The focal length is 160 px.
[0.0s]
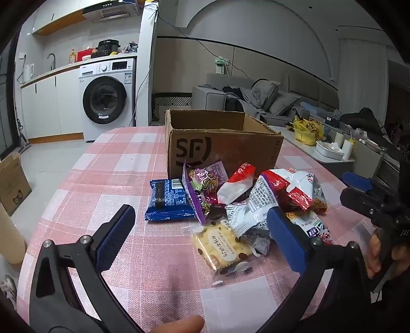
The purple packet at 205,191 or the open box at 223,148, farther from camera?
That would be the open box.
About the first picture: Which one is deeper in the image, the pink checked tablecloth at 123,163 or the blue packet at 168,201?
The pink checked tablecloth is further.
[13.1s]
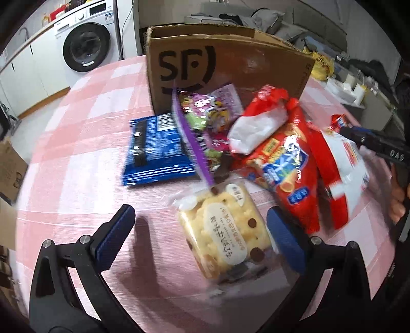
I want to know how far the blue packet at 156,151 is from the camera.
It's about 17.6 cm away.
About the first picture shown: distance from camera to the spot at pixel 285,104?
Its depth is about 227.3 cm.
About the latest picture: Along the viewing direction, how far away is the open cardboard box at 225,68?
Close to 18.3 cm.
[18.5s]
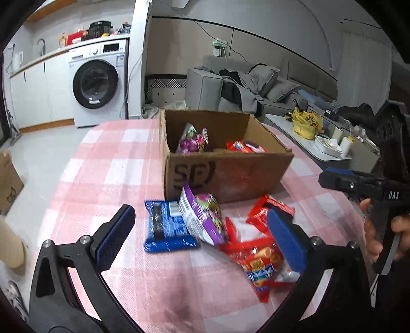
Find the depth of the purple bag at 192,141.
Depth: 36.1 cm.
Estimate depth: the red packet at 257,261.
18.5 cm or so.
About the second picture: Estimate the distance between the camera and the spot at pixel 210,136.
About 17.2 cm.
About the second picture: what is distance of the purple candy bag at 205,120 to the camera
The purple candy bag at 205,120 sits about 16.7 cm away.
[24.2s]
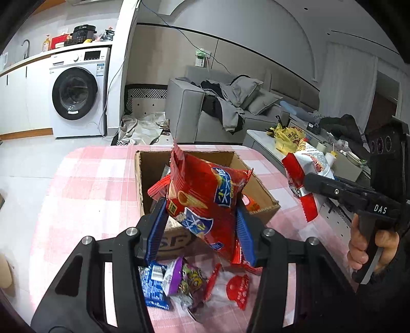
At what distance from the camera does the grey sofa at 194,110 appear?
Around 177.6 cm.
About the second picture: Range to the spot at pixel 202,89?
Estimated at 20.5 cm.
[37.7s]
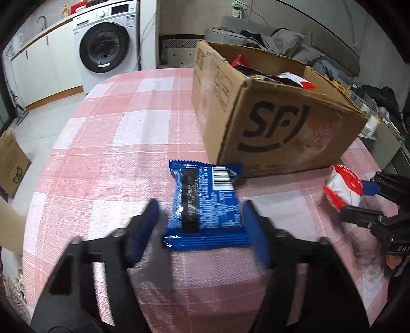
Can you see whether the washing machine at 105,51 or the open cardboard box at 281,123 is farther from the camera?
The washing machine, it's more distant.
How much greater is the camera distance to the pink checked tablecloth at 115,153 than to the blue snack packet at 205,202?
That's about 7.7 cm.
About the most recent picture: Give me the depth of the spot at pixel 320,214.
Maybe 18.0 cm.
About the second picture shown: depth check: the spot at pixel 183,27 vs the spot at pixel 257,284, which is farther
The spot at pixel 183,27, by depth.
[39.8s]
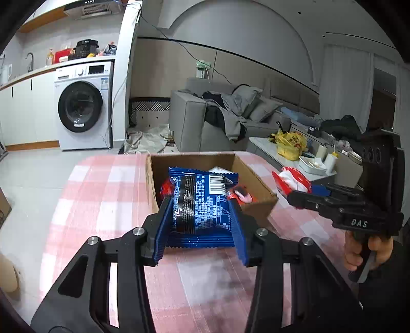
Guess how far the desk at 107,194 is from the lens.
It's about 42.9 cm away.
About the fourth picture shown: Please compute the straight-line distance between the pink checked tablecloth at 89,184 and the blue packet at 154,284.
I'd say 35.8 cm.
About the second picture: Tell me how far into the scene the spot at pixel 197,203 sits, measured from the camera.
13.5 cm or so.
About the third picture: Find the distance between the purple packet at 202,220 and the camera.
Around 20.1 cm.
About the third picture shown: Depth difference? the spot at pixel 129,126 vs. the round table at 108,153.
Around 16.7 cm deeper.
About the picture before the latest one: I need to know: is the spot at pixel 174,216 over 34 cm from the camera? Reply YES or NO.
NO
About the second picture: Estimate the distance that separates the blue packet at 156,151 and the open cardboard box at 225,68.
About 13.9 cm, straight-line.
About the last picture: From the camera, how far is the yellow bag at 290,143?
It's about 123.6 cm away.
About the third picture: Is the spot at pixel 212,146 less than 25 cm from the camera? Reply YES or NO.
NO
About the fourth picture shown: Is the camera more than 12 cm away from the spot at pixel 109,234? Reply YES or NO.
YES
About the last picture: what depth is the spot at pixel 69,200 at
About 35.4 cm from the camera.
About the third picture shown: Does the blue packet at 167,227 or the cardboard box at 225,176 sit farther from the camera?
The cardboard box is the more distant one.
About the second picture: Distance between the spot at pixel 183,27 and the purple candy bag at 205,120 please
I get 28.2 cm.
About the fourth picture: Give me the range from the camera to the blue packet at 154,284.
Its depth is about 20.3 cm.
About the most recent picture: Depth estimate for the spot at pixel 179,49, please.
Around 204.7 cm.
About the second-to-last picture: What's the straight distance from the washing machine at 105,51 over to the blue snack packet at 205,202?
Best guess: 213.9 cm.
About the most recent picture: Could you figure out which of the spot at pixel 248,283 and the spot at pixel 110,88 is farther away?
It's the spot at pixel 110,88.
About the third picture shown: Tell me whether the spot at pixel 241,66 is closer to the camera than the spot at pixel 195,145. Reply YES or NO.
NO
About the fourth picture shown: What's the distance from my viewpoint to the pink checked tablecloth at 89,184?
The camera is 39.9 cm from the pink checked tablecloth at 89,184.
